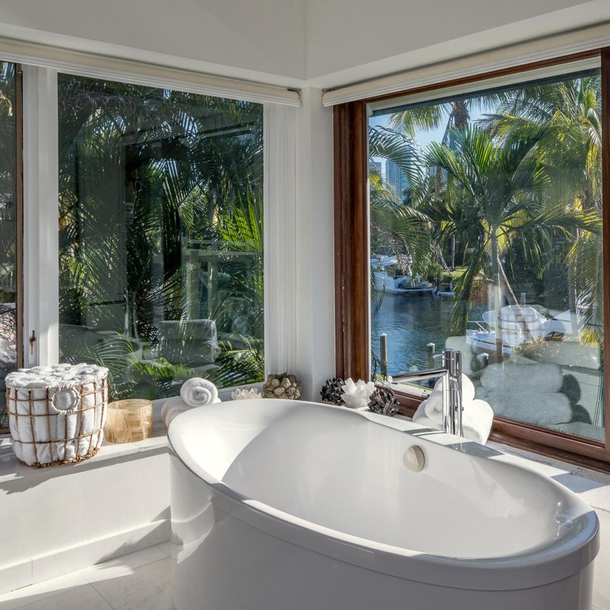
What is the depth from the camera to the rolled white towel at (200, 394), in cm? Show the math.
Edge pixels: (180, 392), (218, 392)
Actual size parallel to the image plane ≈ 17.5 cm
Apparent size = 218 - 180 = 38 px
Focal length ≈ 590 px
Distance from the camera = focal length · actual size / apparent size = 590 · 17.5 / 38 = 271.7 cm
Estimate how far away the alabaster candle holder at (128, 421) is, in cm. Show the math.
Edge pixels: (105, 421), (152, 421)
Actual size parallel to the image plane ≈ 20.3 cm
Apparent size = 152 - 105 = 47 px
Distance from the camera = focal length · actual size / apparent size = 590 · 20.3 / 47 = 254.8 cm
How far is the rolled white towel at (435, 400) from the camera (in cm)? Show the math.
Edge pixels: (465, 374), (429, 426)
Actual size parallel to the image plane ≈ 25.8 cm
Apparent size = √((465 - 429)² + (426 - 374)²) = 63 px
Distance from the camera = focal length · actual size / apparent size = 590 · 25.8 / 63 = 241.6 cm
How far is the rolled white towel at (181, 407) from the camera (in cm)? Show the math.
Edge pixels: (164, 426), (220, 399)
Actual size parallel to the image plane ≈ 28.0 cm
Apparent size = √((220 - 164)² + (426 - 399)²) = 62 px
Distance from the camera = focal length · actual size / apparent size = 590 · 28.0 / 62 = 266.5 cm
